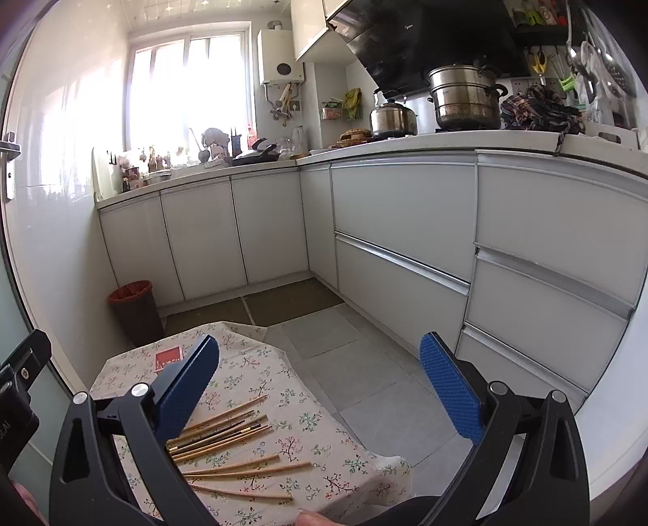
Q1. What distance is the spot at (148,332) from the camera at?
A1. From the lens, the spot at (148,332) is about 1031 millimetres away.

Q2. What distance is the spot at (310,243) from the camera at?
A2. From the lens, the spot at (310,243) is about 1512 millimetres away.

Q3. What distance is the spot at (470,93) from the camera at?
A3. From the lens, the spot at (470,93) is about 540 millimetres away.

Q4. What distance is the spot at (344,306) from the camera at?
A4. From the lens, the spot at (344,306) is about 1327 millimetres away.

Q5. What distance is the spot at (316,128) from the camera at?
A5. From the lens, the spot at (316,128) is about 1651 millimetres away.

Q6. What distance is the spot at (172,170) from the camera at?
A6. From the lens, the spot at (172,170) is about 1507 millimetres away.

